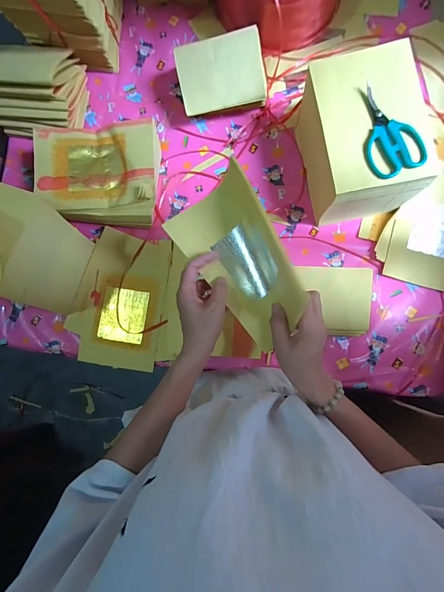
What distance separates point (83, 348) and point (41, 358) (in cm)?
94.8

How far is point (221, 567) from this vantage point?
0.176 m

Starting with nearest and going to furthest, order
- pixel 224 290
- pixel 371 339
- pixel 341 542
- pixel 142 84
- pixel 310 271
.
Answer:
pixel 341 542
pixel 224 290
pixel 310 271
pixel 371 339
pixel 142 84

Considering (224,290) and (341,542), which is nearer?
(341,542)

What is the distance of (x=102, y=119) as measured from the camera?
692 millimetres

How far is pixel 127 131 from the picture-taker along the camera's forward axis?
584mm

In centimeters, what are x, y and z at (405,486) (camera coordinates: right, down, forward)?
(21.0, 21.8, 35.9)

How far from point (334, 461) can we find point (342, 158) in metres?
0.440

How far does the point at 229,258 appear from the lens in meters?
0.455

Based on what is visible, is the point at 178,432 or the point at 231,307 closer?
the point at 178,432

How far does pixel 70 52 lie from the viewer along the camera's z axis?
0.616 meters

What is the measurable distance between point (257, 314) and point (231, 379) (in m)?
0.134

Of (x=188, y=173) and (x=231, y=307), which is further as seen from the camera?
(x=188, y=173)

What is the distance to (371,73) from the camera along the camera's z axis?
0.510 meters

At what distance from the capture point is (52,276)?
1.851 ft

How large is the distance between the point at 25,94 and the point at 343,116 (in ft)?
1.924

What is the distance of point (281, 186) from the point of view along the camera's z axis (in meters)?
0.669

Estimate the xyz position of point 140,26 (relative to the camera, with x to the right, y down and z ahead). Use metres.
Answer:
(-0.181, -0.598, 0.697)

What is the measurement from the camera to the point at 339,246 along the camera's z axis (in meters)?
0.648

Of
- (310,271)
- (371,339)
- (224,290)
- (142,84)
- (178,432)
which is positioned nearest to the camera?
(178,432)

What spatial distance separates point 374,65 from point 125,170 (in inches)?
17.92

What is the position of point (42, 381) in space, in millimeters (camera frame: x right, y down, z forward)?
(-797, 379, 1400)

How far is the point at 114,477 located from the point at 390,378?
520mm
